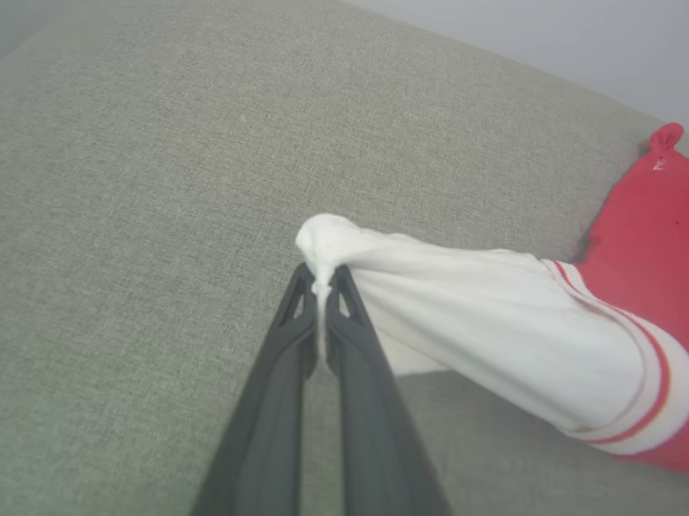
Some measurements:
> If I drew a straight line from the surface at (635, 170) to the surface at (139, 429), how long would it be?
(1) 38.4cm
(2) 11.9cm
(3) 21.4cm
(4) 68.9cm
1
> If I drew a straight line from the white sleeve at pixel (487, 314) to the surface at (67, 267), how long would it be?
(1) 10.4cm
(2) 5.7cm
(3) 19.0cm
3
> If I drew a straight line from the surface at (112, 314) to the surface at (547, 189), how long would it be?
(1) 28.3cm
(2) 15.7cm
1
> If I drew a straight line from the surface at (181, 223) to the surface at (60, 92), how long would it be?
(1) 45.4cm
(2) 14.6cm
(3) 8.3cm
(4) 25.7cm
2
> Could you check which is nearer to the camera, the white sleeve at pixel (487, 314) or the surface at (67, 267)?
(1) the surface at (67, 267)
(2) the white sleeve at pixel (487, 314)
2
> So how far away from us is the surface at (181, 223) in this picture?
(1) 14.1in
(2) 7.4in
2
